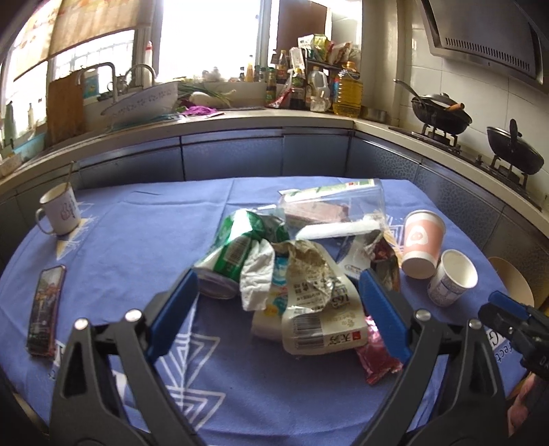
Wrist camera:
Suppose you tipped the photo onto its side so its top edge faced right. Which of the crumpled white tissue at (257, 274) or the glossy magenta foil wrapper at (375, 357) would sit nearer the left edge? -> the glossy magenta foil wrapper
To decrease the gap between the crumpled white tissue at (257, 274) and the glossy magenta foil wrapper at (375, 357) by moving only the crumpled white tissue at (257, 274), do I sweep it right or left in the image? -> right
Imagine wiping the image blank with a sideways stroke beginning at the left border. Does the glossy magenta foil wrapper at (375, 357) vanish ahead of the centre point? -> no
